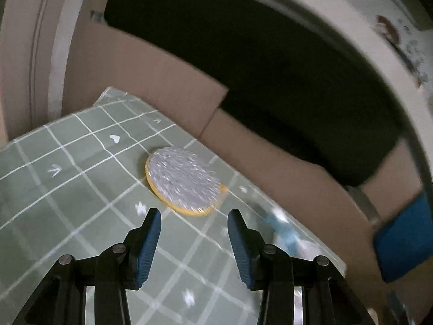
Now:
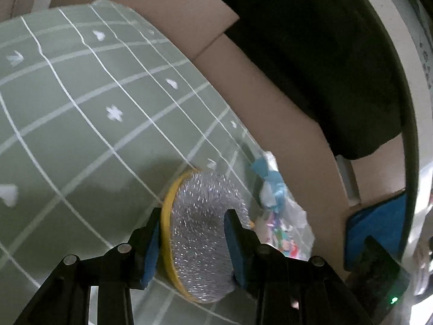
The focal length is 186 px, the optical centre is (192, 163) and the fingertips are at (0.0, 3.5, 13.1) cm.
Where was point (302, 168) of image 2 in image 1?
[316, 208]
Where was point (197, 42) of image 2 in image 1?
[199, 120]
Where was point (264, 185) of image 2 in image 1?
[274, 236]
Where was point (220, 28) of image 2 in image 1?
[216, 103]
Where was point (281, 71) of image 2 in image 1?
[275, 130]
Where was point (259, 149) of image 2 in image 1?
[271, 204]
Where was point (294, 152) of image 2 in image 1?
[305, 197]
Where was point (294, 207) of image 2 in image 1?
[306, 249]
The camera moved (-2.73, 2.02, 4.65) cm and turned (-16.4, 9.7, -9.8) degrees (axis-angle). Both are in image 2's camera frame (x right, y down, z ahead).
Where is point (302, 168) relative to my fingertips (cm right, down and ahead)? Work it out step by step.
In image 1: (316, 208)
Lens distortion: too large to triangulate
Depth by eye ≈ 29.6 cm
Right of the camera ≈ 20.0 cm
Down from the camera ≈ 0.9 cm
From the fingertips = (right, down, depth) − fingertips = (20.0, 0.9, 29.6) − (0.0, 3.5, 13.1) = (20.0, -2.6, 16.5) cm
Would the fingertips close on that exact spot? no
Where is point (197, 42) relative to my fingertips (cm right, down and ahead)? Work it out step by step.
In image 1: (199, 120)
Lens distortion: large, but it mostly cancels out here
Without the rotation = (199, 120) rotated by (16.4, -9.7, 9.8) degrees = (179, 57)
Disparity in x = 179 − 197 = -18 px
Pixels from centre = 179 − 192 = -13 px
Depth = (focal length × move right − pixels from centre × move ahead) ÷ disparity = (186 × (-2.73) − (-13) × 4.65) ÷ (-18) = (-507.78 − (-60.45)) ÷ (-18) = -447.33 ÷ (-18) = 24.9 cm
Right of the camera ≈ 0.7 cm
Down from the camera ≈ -19.1 cm
From the fingertips = (right, down, depth) − fingertips = (0.7, -19.1, 24.9) − (0.0, 3.5, 13.1) = (0.7, -22.6, 11.8) cm
Would the fingertips close on that exact spot? no
